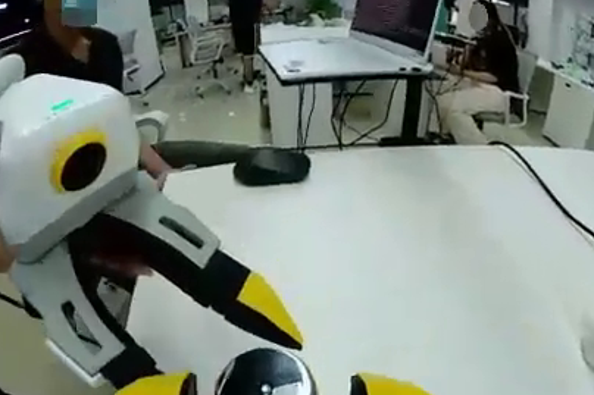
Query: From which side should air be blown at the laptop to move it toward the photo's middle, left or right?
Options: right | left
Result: right
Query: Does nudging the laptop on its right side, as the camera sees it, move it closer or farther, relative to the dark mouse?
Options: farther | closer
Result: closer
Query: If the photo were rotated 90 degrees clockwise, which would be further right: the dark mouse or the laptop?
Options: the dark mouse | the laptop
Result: the laptop
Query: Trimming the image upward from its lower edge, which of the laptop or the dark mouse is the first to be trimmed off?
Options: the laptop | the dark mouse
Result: the dark mouse
